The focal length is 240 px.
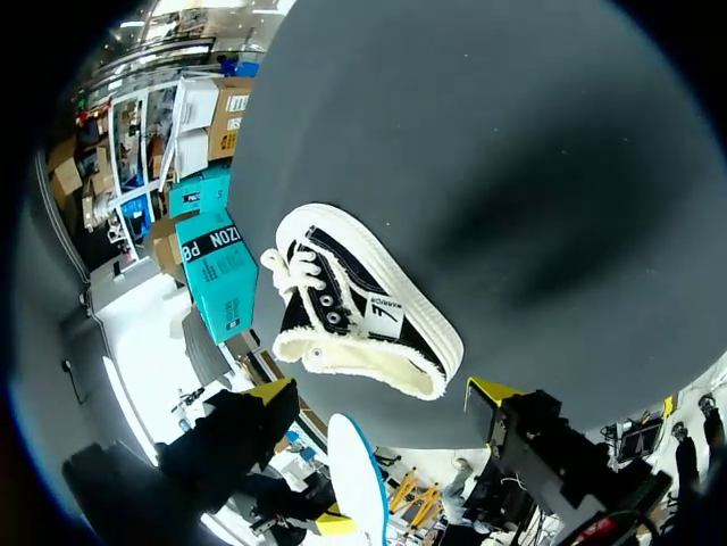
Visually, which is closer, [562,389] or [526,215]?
[526,215]

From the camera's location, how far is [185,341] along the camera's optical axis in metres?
1.865

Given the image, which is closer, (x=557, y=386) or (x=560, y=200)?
(x=560, y=200)

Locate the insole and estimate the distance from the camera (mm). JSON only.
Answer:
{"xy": [358, 479], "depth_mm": 165}

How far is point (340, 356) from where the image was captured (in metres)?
0.242

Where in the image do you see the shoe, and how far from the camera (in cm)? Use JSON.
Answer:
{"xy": [364, 305], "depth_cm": 21.0}

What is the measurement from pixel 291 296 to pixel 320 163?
15.7cm

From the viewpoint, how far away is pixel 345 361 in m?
0.241

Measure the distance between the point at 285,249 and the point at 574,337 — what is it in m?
0.304

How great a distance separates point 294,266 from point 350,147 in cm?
13.4

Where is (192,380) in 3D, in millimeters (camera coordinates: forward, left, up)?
(1841, 1989, -975)

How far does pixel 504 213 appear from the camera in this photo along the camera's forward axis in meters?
0.154

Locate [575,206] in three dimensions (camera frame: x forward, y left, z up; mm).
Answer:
(116, -136, 57)

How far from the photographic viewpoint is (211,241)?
17.14 inches

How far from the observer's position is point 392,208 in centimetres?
21.6

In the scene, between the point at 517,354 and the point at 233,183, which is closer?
the point at 517,354

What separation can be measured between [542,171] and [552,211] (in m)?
0.029

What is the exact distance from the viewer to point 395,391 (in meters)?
0.337

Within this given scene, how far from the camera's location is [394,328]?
204 mm
